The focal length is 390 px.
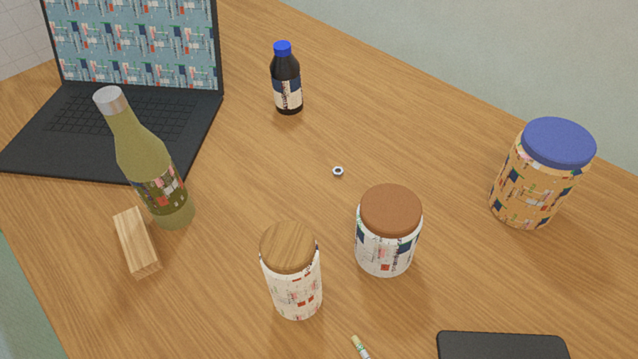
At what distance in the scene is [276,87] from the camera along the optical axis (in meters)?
0.693

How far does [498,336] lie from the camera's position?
462 millimetres

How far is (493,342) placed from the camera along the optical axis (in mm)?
458

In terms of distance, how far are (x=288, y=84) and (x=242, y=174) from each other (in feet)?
0.582

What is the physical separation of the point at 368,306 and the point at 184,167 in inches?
14.56

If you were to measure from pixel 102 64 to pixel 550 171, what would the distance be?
803 millimetres

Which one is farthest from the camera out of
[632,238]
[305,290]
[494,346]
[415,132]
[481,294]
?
[415,132]

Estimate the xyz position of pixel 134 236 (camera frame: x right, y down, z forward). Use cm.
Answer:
(-26.1, 8.1, 55.4)

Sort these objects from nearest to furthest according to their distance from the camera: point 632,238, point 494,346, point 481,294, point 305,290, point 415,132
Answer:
point 305,290 < point 494,346 < point 481,294 < point 632,238 < point 415,132

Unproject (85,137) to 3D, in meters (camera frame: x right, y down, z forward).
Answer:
(-0.420, -0.075, 0.704)

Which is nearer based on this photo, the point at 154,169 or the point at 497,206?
the point at 154,169

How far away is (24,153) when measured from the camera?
0.685 m

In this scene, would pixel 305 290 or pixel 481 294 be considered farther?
pixel 481 294

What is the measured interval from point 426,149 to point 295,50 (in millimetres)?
395

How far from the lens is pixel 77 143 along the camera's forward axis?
0.696 meters

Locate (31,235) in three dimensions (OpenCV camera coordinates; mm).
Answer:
(-433, 84, 590)

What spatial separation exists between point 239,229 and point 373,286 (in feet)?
0.694

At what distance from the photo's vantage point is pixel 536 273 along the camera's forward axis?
0.518 meters

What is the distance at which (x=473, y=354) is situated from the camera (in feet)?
1.479

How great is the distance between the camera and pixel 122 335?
0.489 metres

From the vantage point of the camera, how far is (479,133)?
687mm

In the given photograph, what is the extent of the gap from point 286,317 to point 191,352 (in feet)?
0.395
